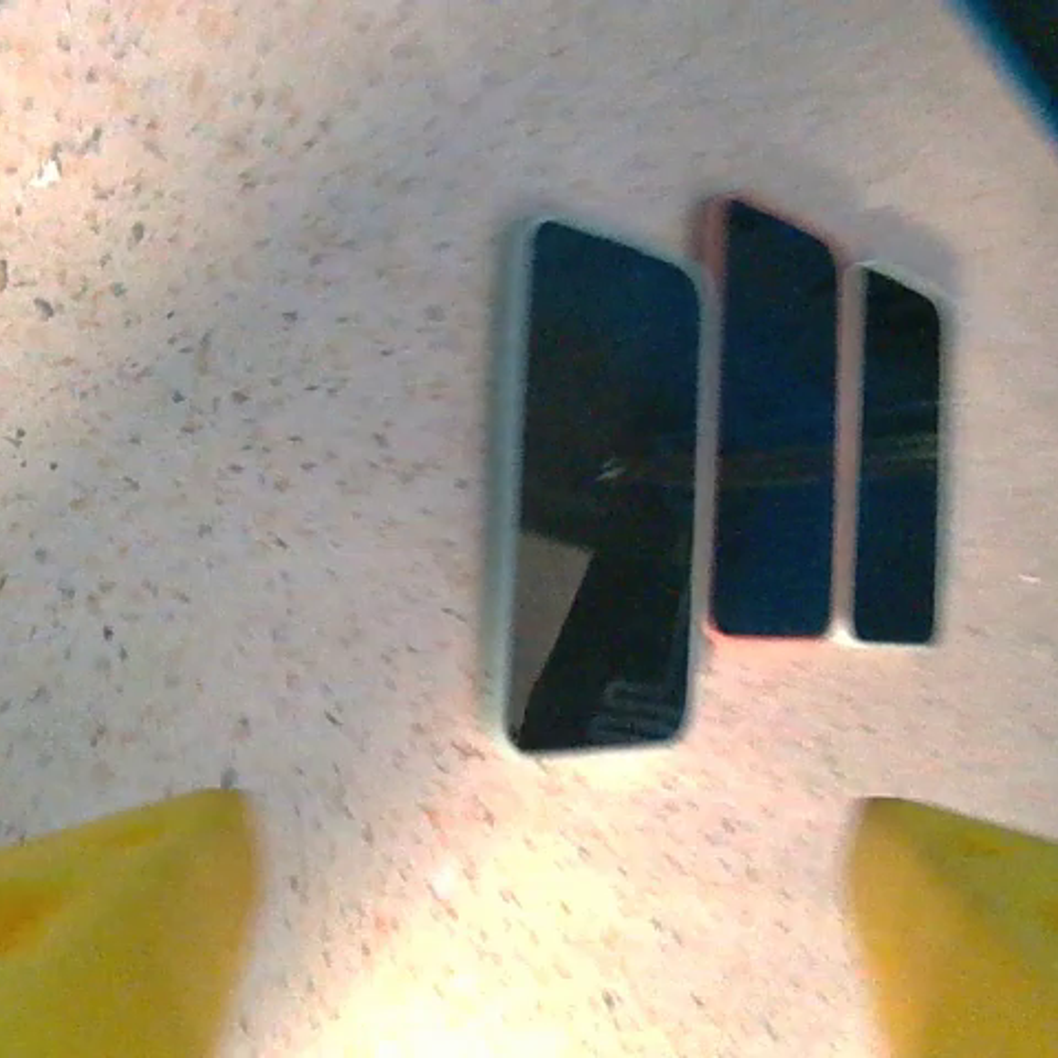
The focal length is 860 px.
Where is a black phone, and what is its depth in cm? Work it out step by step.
Position in the image: (594, 583)
Endpoints: (587, 748), (608, 235)
Apparent span = sqrt((608 - 587)**2 + (748 - 235)**2) = 513 px
Actual span ~ 14.8 cm
Distance = focal length * actual span / apparent span = 860 * 14.8 / 513 = 24.8 cm
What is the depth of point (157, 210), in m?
0.185
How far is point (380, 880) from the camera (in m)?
0.208
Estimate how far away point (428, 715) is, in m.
0.219
